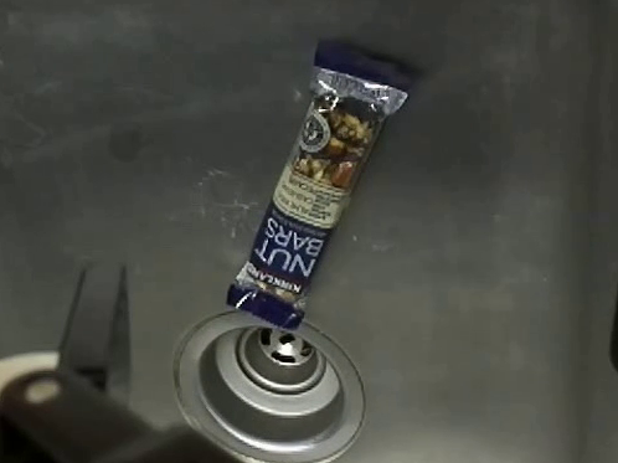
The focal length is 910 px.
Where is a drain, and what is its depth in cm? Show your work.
Position in the image: (267, 380)
Opposite edges: (175, 375), (362, 410)
Size in pixels = √((362 − 175)² + (410 − 375)²) = 190 px
Physical size ≈ 11.3 cm
Distance from the camera = focal length × physical size / size in pixels = 910 × 11.3 / 190 = 54.1 cm
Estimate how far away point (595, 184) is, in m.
0.38
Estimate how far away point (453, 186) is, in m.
0.43
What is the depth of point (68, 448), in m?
0.10
